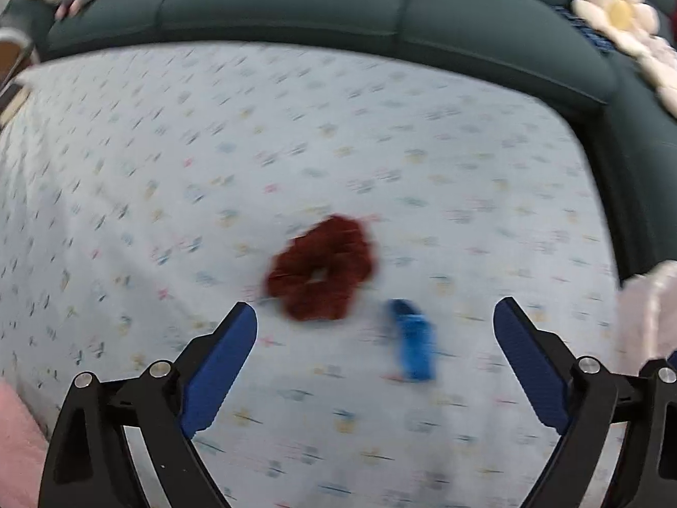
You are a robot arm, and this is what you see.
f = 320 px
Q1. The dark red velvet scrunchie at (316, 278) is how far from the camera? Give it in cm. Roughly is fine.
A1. 23

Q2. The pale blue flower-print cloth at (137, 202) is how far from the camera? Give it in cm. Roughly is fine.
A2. 25

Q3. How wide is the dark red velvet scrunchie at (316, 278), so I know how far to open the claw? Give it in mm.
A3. 84

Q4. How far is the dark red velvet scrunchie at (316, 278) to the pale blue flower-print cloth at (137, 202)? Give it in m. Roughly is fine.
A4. 0.20

